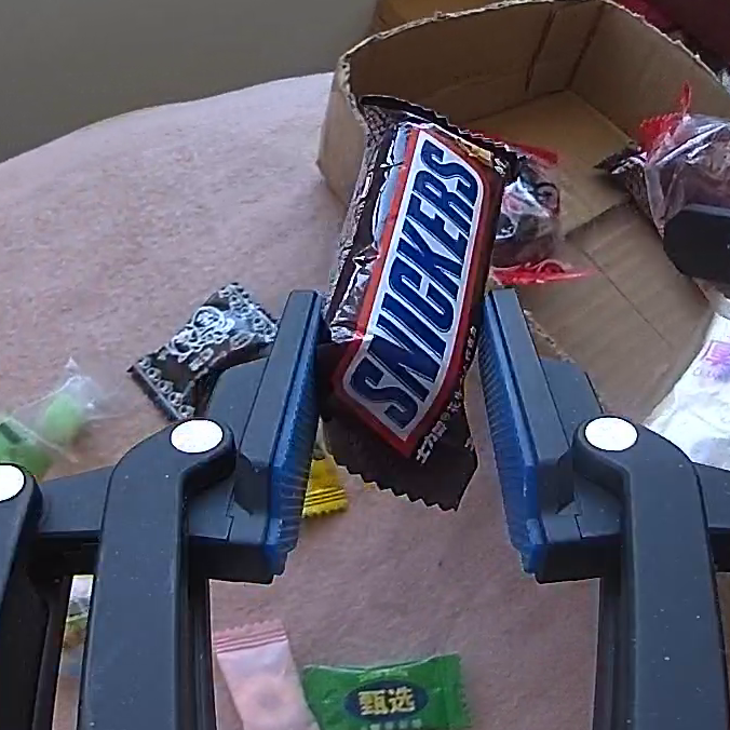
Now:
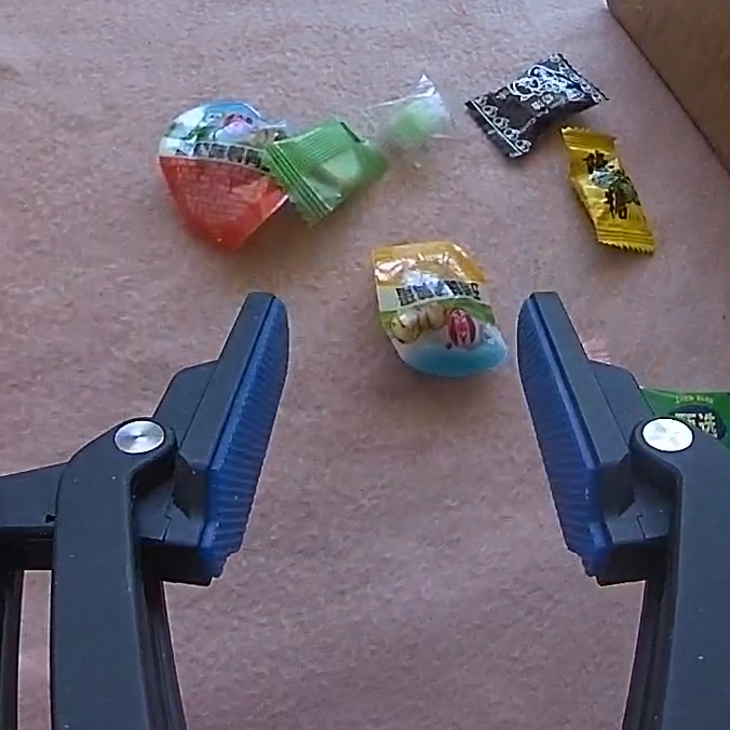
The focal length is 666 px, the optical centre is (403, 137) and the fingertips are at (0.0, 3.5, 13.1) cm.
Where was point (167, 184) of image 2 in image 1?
out of view
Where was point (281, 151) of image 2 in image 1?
out of view
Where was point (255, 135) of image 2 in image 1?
out of view
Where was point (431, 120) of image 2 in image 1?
[74, 412]
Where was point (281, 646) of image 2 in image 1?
out of view
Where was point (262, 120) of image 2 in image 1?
out of view
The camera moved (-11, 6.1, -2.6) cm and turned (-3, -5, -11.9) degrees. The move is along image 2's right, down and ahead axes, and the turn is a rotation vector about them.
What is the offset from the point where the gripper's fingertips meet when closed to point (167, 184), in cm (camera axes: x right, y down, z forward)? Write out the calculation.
Match in image 1: out of view, so can't triangulate
Estimated depth ≈ 17.6 cm
Right of the camera ≈ -6.5 cm
Down from the camera ≈ 1.3 cm
Offset = (right, down, depth) - fingertips = (-6.5, 1.3, 17.6) - (0.0, 3.5, 13.1) = (-6.5, -2.2, 4.5) cm
If I closed now, would that point be between the fingertips? no
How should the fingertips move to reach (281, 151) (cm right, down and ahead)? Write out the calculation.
Match in image 1: out of view, so can't triangulate
Estimated depth ≈ 18.1 cm
Right of the camera = (x - centre x) · depth / focal length = (281 - 403) · 18.1 / 666 = -3.3 cm
Down from the camera = (y - centre y) · depth / focal length = (151 - 137) · 18.1 / 666 = 0.4 cm
Offset = (right, down, depth) - fingertips = (-3.3, 0.4, 18.1) - (0.0, 3.5, 13.1) = (-3.3, -3.1, 5.0) cm
If I closed now, would that point be between the fingertips? no
